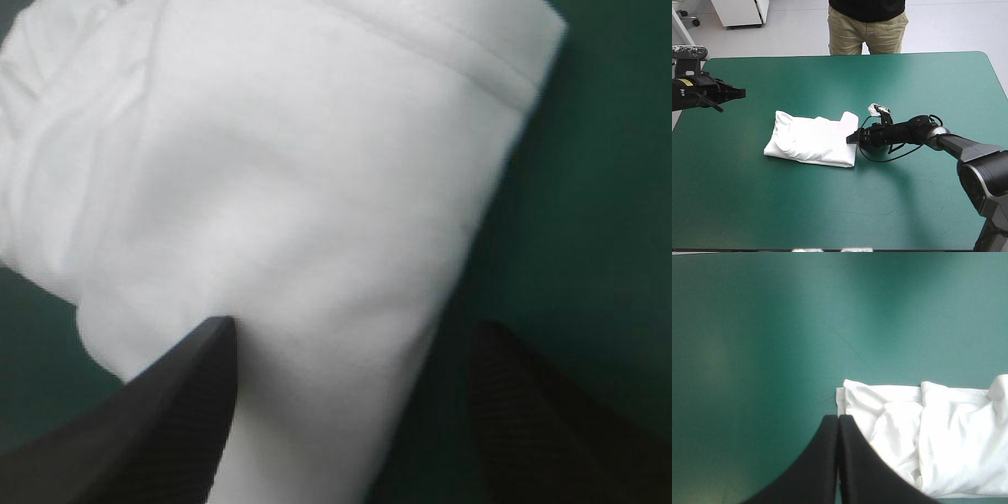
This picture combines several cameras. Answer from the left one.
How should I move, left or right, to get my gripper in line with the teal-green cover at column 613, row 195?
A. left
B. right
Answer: B. right
